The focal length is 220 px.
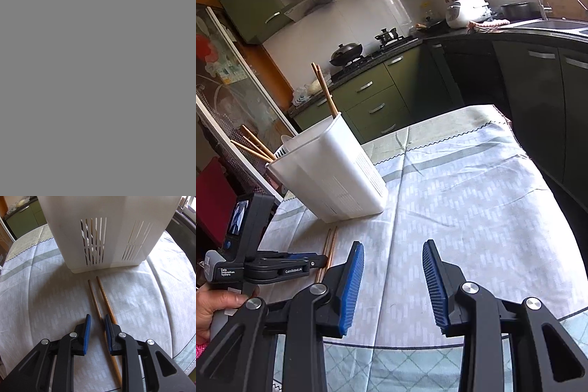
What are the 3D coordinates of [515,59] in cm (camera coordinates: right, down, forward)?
(52.5, -57.9, 67.4)

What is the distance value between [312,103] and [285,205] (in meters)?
1.346

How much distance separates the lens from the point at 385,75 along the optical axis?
1.559 metres

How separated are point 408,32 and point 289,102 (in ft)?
4.576

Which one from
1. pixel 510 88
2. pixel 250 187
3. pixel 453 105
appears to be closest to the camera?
pixel 510 88

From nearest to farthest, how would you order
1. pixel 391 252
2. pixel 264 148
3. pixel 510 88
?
pixel 391 252
pixel 264 148
pixel 510 88

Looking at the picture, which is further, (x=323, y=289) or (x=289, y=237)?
(x=289, y=237)

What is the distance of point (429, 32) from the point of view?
1.456 metres

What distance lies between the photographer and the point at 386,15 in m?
1.625

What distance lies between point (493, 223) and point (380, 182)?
18.5 centimetres

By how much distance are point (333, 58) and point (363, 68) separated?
0.342 m

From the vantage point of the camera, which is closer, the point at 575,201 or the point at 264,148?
the point at 264,148

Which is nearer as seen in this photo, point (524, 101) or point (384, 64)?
point (524, 101)

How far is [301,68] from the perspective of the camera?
1.801 metres

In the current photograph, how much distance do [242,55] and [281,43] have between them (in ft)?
1.920

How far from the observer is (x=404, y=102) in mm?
1737

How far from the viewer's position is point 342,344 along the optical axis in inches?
8.30

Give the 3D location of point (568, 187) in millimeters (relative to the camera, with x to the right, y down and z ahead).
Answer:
(836, -42, 776)

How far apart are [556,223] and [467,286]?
0.643 ft

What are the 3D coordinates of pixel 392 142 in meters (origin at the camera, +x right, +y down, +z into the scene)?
(0.000, -0.124, 0.493)

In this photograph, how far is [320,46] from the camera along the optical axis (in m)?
1.707

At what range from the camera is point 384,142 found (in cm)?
51.0

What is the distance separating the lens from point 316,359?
0.046 metres
